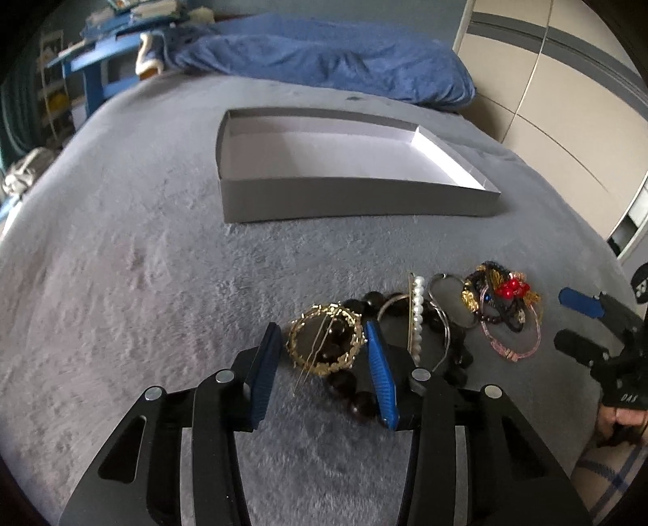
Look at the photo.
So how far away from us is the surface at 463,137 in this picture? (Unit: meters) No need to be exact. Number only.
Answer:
0.56
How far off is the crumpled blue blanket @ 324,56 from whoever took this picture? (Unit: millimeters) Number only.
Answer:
677
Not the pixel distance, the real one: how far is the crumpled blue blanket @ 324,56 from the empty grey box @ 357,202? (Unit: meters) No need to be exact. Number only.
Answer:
0.88
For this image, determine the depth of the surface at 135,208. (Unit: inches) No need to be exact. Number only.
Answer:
6
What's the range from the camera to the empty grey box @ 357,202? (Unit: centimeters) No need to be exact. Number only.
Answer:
18
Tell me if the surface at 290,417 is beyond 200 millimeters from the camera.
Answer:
no
